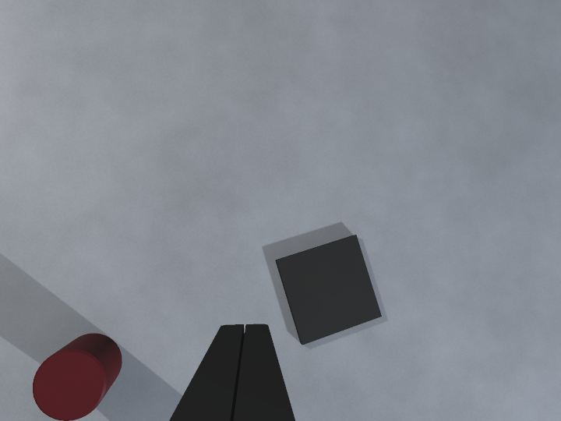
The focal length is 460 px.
What's the depth of the tile @ (328, 288) in this frame? (Unit: centimeters)

25.6 cm

As seen in the photo, which lies farther from the camera: the spot at (46, 102) or the cylinder @ (77, 376)?

the spot at (46, 102)

What is the distance between the camera and the spot at (191, 213)? (Unit: centimeters)

25.2 cm

please estimate depth for the spot at (515, 157)
(Unit: centimeters)

29.1 cm

Given 70 cm, is the spot at (549, 299) nearer the camera than that? Answer yes or no.

yes

How far does the spot at (314, 224) lie from the point of view of this shot? (Unit: centimeters)

26.4 cm

Is the spot at (508, 182) at less than 50 cm from the camera? Answer yes or no.

yes

how far away is the spot at (262, 139) from the camera in this shot
(Unit: centimeters)

26.3 cm

